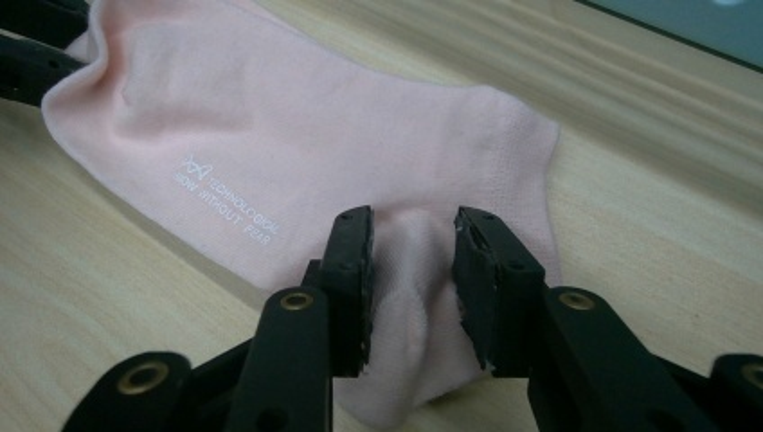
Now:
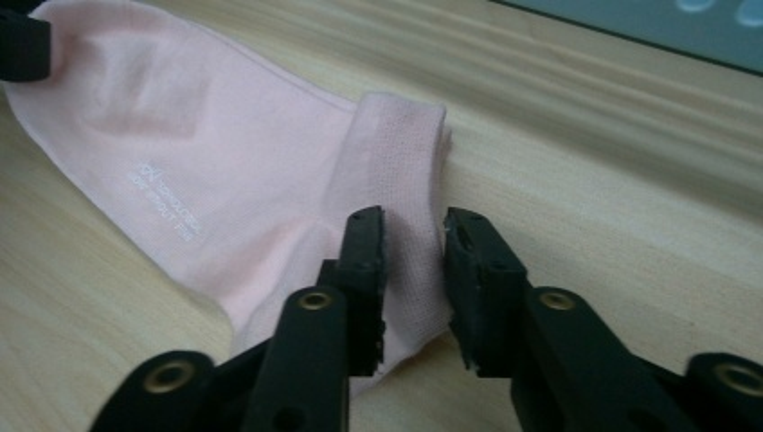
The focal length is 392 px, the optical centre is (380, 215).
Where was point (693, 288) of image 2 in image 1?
[698, 276]
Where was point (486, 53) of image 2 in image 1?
[508, 30]
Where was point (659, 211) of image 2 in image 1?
[670, 200]
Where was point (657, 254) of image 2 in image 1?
[666, 241]
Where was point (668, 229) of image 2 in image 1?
[678, 218]
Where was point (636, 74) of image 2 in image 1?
[654, 64]
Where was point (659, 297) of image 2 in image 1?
[666, 283]
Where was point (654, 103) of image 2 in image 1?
[670, 94]
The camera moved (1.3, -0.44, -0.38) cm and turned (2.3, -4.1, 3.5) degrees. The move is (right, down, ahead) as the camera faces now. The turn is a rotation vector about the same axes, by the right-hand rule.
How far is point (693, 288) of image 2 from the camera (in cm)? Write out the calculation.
Same point in image 1: (698, 276)
Lens distortion: small
Corrected for the turn = (698, 276) rotated by (-2.3, 4.1, -3.5) degrees = (754, 275)
Disparity in x = 754 - 693 = 61 px
Pixels from centre = 754 - 380 = 374 px
Depth = (focal length * move right - pixels from centre * move ahead) / disparity = (392 * 1.3 - 374 * (-0.38)) / 61 = (509.6 - (-142.12)) / 61 = 651.72 / 61 = 10.7 cm
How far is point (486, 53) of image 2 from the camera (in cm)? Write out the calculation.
Same point in image 1: (508, 30)
Lens distortion: small
Corrected for the turn = (508, 30) rotated by (-2.3, 4.1, -3.5) degrees = (526, 36)
Disparity in x = 526 - 486 = 40 px
Pixels from centre = 526 - 380 = 146 px
Depth = (focal length * move right - pixels from centre * move ahead) / disparity = (392 * 1.3 - 146 * (-0.38)) / 40 = (509.6 - (-55.48)) / 40 = 565.08 / 40 = 14.1 cm
